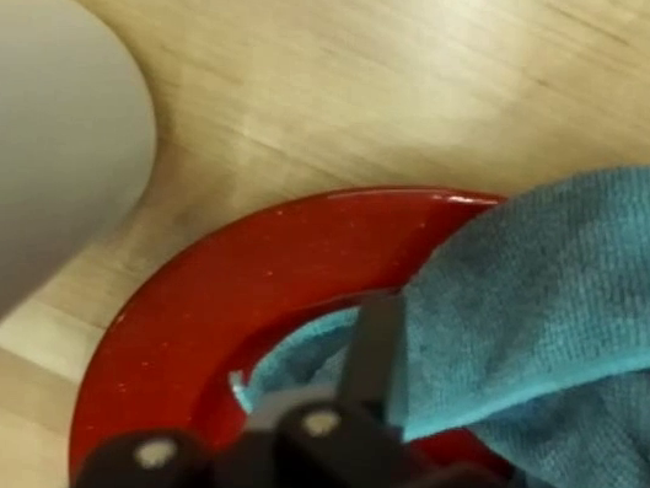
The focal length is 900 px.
Give me the depth of point 238,164.
a) 297 mm b) 192 mm c) 459 mm
a)
Would the orange plate located at 195,321 be more than 600 mm from the camera in this shot?
a) Yes b) No
b)
From the camera's viewpoint, is point 585,408 closer in than point 285,327?
a) No b) Yes
b)
